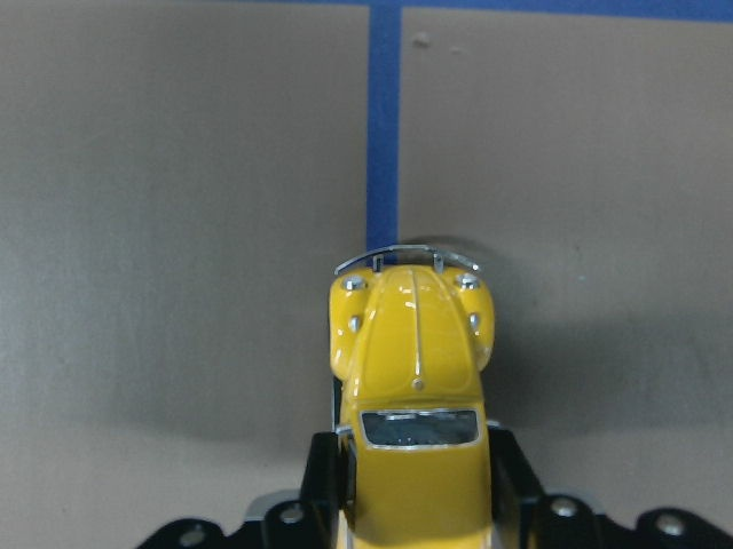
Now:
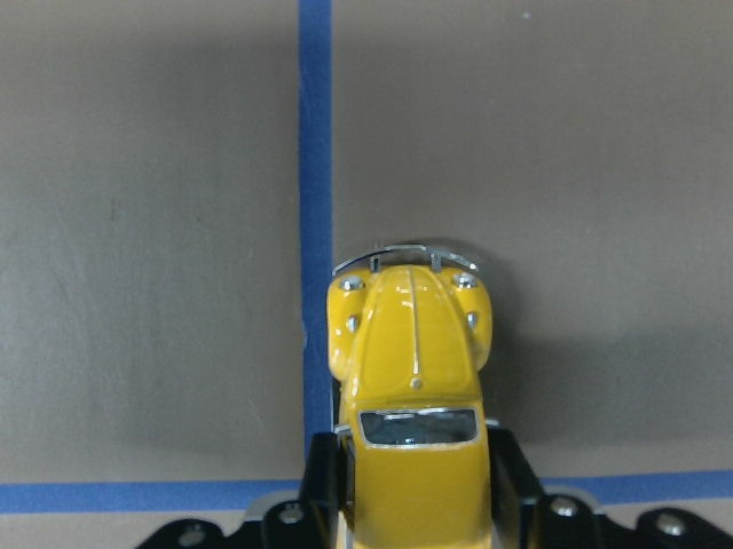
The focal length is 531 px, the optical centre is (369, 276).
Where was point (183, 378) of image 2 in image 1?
out of view
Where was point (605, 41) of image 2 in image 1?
[653, 288]
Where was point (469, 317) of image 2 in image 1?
moved
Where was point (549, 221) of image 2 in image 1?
[595, 455]
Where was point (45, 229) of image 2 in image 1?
[115, 468]
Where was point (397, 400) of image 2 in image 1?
moved
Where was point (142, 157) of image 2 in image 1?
[209, 401]
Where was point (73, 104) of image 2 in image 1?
[144, 353]
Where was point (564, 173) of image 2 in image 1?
[610, 411]
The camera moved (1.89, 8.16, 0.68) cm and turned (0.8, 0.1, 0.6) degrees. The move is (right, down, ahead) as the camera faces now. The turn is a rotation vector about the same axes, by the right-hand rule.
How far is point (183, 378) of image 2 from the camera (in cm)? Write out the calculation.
Match in image 1: out of view, so can't triangulate
Estimated depth ≈ 17.2 cm
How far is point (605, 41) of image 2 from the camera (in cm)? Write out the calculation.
Match in image 1: (653, 288)
Lens distortion: small
Corrected for the turn = (653, 288) rotated by (-0.8, -0.1, -0.6) degrees = (652, 292)
Shift in y = 292 − 41 = 251 px
Pixels from centre = 292 − 276 = 16 px
Depth = (focal length × move down − pixels from centre × move ahead) ÷ shift = (531 × 8.16 − 16 × 0.68) ÷ 251 = (4332.96 − 10.88) ÷ 251 = 4322.08 ÷ 251 = 17.2 cm
